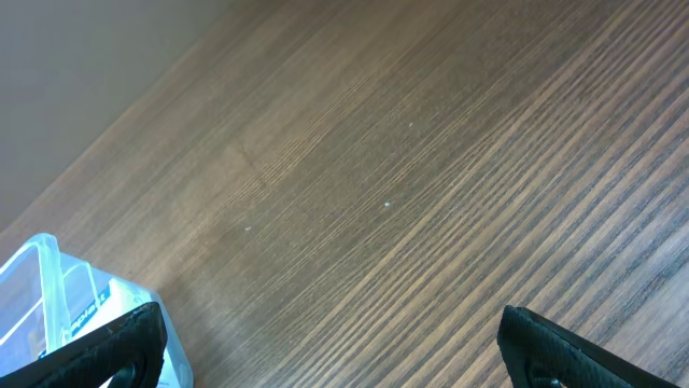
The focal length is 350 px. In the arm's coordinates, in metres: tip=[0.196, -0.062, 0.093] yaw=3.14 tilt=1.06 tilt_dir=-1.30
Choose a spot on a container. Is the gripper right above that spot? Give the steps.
Container: pixel (62, 296)
Going straight down, the gripper lands at: (434, 364)
Error right in the image ≈ -0.183 m
Error up in the image ≈ 0.033 m
Image right, in the arm's axes = (cos(yaw), sin(yaw)) = (cos(3.14), sin(3.14)) = (-1.000, 0.002)
Image up, in the arm's axes = (-sin(yaw), cos(yaw)) = (-0.002, -1.000)
Move = error right × image right + error up × image up = -0.183 × (-1.000, 0.002) + 0.033 × (-0.002, -1.000) = (0.183, -0.033) m
New position = tip + move = (0.196, -0.062) + (0.183, -0.033) = (0.379, -0.095) m
Distance to move = √(0.183² + (-0.033)²) = 0.186 m
Lined up (within 0.02 m)? 0.186 ≥ 0.02, so no
